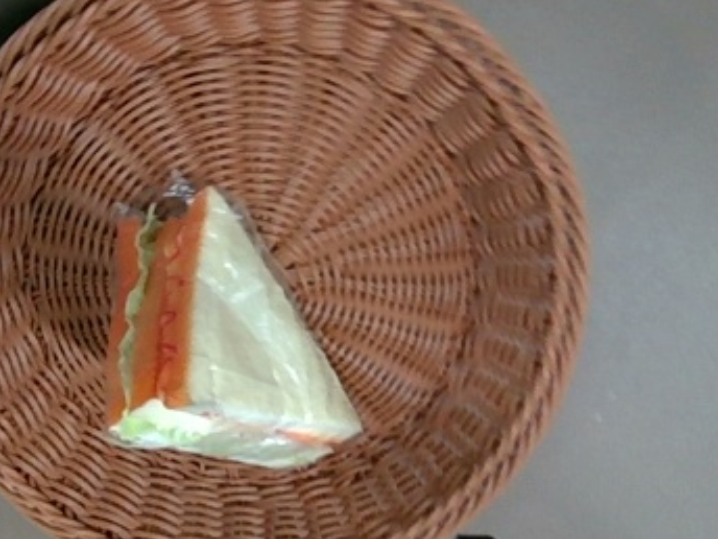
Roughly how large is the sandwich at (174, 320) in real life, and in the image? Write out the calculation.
Physical span: about 12.3 cm
Endpoints: (119, 229), (261, 465)
Span in pixels = sqrt((261 - 119)^2 + (465 - 229)^2) = 275 px
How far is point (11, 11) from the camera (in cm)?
36.8
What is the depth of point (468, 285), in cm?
39.5
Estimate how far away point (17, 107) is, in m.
0.336
